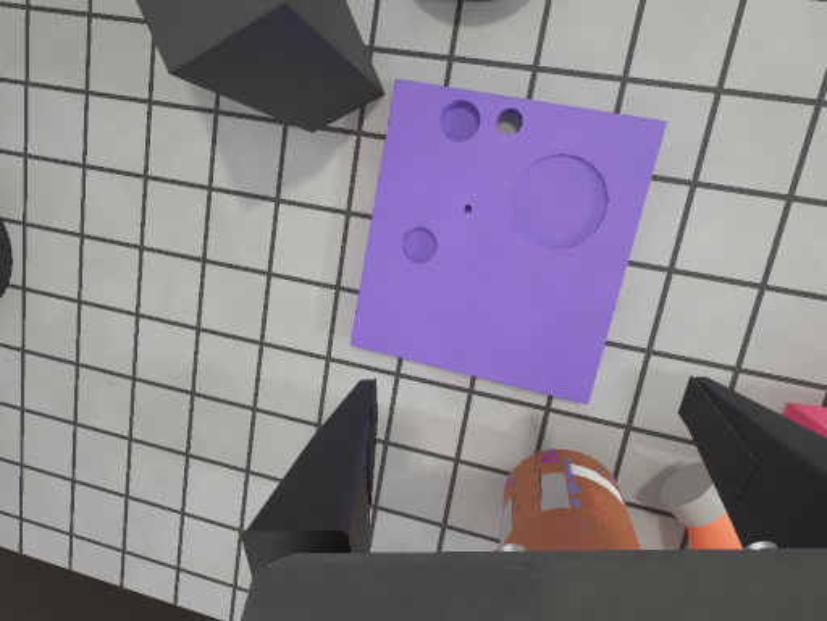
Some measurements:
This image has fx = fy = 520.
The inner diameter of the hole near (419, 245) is 1.9 cm.
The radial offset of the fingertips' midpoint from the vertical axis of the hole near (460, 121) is 10.0 cm.
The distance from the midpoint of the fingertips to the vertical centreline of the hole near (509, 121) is 9.3 cm.
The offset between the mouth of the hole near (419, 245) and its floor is 0.6 cm.
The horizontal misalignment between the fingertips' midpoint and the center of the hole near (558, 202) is 5.5 cm.
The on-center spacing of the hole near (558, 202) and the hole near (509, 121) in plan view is 4.7 cm.
